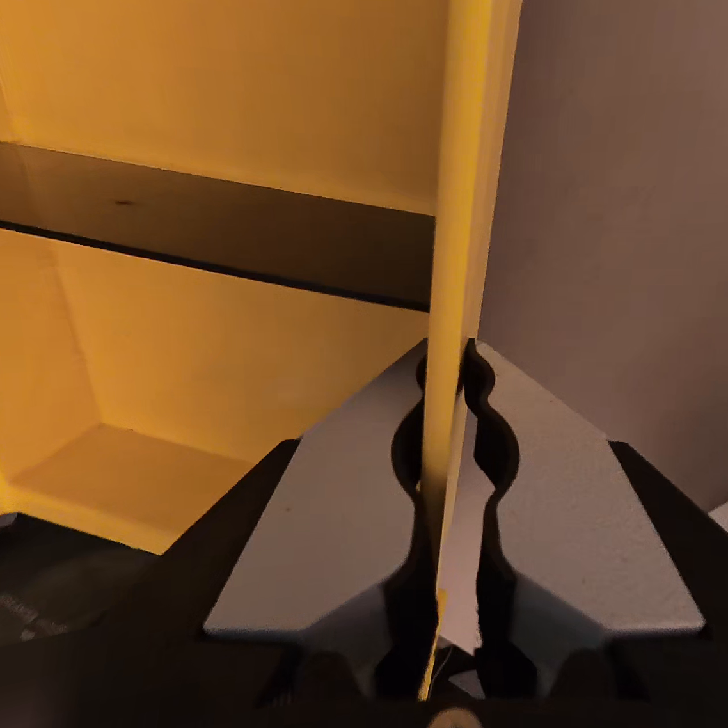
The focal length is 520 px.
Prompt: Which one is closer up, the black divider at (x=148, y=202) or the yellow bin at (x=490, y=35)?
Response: yellow bin

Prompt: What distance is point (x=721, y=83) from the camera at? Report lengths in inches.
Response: 6.1

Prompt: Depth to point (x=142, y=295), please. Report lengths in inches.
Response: 8.9

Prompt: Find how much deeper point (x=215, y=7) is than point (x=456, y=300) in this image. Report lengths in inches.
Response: 2.8

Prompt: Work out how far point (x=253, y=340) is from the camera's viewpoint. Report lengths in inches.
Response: 8.6

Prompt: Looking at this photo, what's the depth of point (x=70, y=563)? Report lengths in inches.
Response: 18.1

